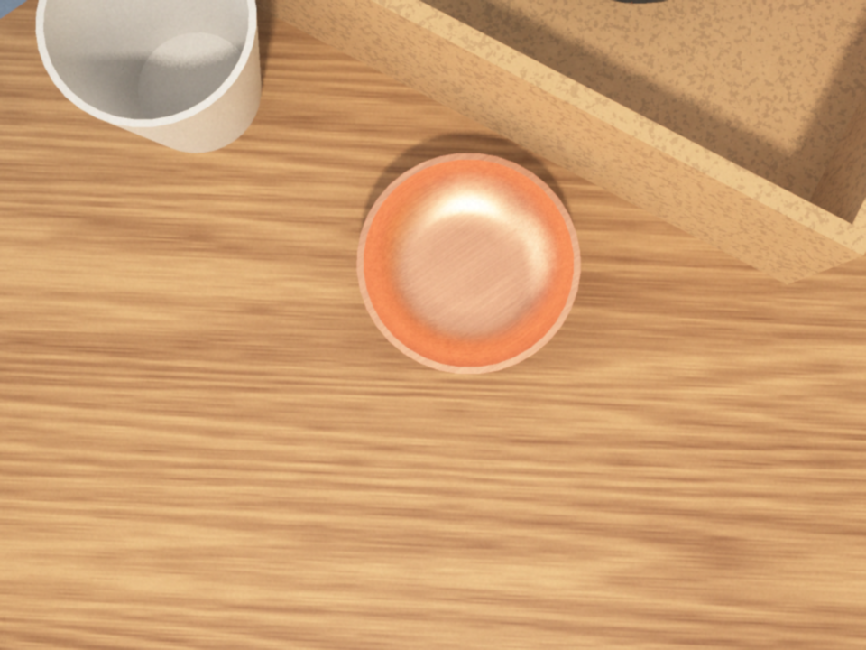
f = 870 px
[INFO] the cup at (157, 65) depth (from camera): 426 millimeters
[INFO] dist the cup at (157, 65) to point (259, 468): 202 millimeters
[INFO] the bowl at (468, 263) camera depth: 415 millimeters
[INFO] 3D dist point (717, 184) to the bowl at (468, 263): 120 millimeters
[INFO] camera range gap point (333, 340) over point (717, 184): 65 millimeters
[INFO] depth to point (755, 450): 409 millimeters
